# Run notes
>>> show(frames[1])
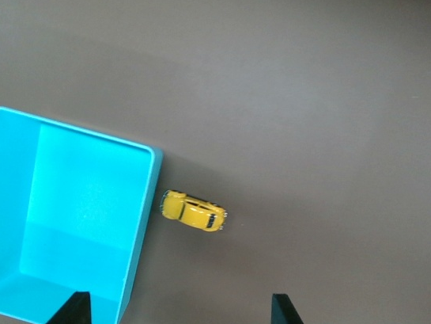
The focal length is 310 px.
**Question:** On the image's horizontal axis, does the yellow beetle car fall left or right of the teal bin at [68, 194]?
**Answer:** right

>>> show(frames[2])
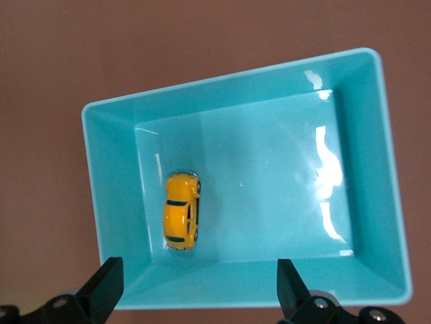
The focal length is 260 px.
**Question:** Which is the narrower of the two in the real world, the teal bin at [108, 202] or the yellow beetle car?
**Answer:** yellow beetle car

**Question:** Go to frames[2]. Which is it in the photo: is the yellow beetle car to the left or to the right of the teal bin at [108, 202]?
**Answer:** right

